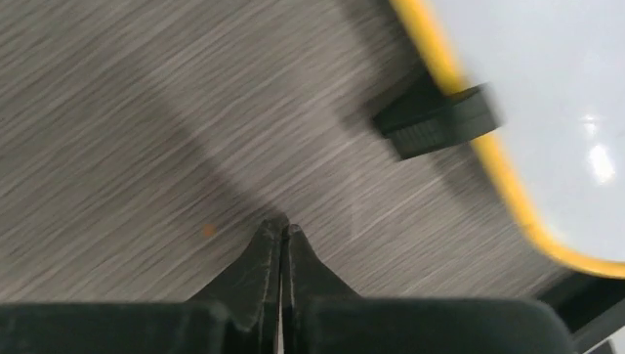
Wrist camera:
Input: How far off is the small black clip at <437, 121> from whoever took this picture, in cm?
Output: roughly 12.9 cm
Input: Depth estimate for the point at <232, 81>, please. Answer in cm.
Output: roughly 13.2 cm
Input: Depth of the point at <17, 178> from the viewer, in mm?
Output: roughly 122 mm
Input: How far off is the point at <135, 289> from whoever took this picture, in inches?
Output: roughly 5.6 in
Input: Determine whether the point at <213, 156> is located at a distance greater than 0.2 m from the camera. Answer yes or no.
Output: no
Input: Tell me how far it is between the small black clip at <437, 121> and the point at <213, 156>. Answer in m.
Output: roughly 0.071 m
